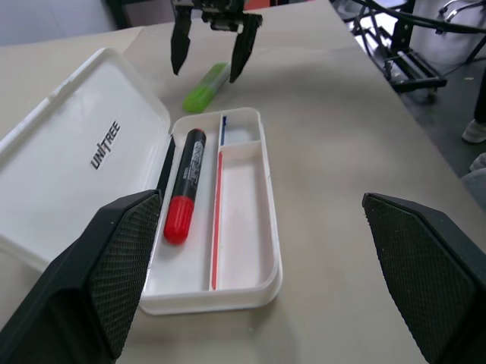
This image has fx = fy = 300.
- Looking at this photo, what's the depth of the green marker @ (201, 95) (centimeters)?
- Approximately 31.2 centimeters
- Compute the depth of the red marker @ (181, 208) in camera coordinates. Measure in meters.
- Approximately 0.188 meters
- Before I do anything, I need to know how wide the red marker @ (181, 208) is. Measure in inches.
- Approximately 0.6 inches
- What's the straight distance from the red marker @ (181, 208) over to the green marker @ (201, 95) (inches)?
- Approximately 6.5 inches
